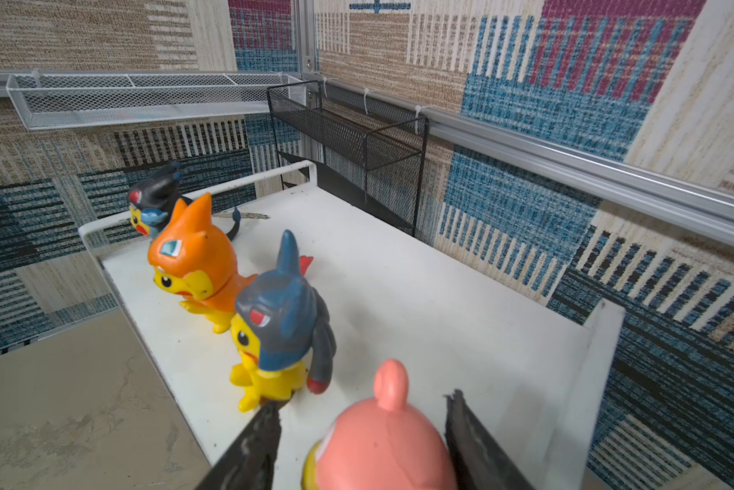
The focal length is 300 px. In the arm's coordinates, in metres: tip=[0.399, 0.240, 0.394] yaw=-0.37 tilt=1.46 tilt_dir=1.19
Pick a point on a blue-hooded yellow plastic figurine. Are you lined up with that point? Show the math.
Blue-hooded yellow plastic figurine: pixel (282, 318)
Where the gripper would land if lowered straight down: (360, 420)
Error right in the picture ≈ -0.029 m
Error up in the picture ≈ 0.027 m
Picture right, in the arm's axes = (cos(yaw), sin(yaw)) = (cos(-0.37), sin(-0.37)) = (0.932, -0.362)
Picture up, in the arm's axes = (-sin(yaw), cos(yaw)) = (0.362, 0.932)
Move = error right × picture right + error up × picture up = -0.029 × (0.932, -0.362) + 0.027 × (0.362, 0.932) = (-0.017, 0.036) m
Target = tip + move = (0.399, 0.240) + (-0.017, 0.036) = (0.382, 0.276) m
Length of the move = √((-0.017)² + 0.036²) = 0.040 m
Lined up (within 0.02 m)? 0.040 ≥ 0.02, so no
